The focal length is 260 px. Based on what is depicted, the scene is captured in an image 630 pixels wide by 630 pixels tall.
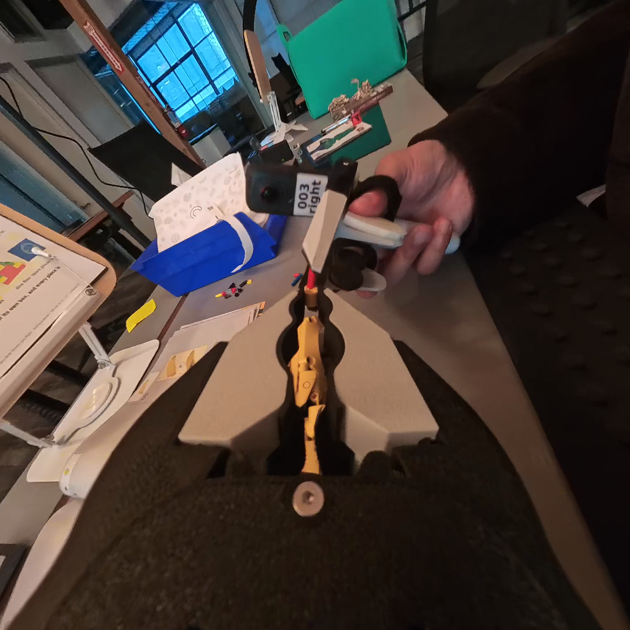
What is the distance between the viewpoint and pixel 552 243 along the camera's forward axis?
220 mm

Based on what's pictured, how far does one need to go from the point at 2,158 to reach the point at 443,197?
5121mm

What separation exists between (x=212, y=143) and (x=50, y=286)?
17.278ft

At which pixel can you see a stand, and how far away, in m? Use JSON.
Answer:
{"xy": [96, 346], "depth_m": 0.445}

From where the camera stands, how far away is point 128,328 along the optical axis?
59.1cm

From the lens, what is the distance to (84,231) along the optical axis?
5.246 feet

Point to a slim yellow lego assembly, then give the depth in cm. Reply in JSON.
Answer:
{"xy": [306, 375], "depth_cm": 21.7}

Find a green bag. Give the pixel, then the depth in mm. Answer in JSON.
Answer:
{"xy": [344, 58], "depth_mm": 979}

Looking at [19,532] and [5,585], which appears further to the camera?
[19,532]

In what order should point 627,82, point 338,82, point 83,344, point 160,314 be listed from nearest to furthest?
point 627,82
point 160,314
point 338,82
point 83,344

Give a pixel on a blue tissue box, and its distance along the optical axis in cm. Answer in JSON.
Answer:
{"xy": [204, 252], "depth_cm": 47.4}

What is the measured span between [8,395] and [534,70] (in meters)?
0.585

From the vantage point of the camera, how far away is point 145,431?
0.065 meters

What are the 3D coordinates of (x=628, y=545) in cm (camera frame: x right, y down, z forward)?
(13.7, 10.1, 11.6)

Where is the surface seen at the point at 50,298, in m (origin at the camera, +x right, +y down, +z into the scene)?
(-0.353, -0.022, 0.352)

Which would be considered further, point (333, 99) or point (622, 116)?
point (333, 99)

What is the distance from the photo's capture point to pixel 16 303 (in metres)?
0.330

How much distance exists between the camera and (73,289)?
373 millimetres

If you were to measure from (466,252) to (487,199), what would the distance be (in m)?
0.059

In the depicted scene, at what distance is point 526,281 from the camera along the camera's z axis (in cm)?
21.1

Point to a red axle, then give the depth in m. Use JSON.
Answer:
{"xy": [311, 281], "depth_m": 0.140}

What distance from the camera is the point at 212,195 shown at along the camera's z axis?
537mm
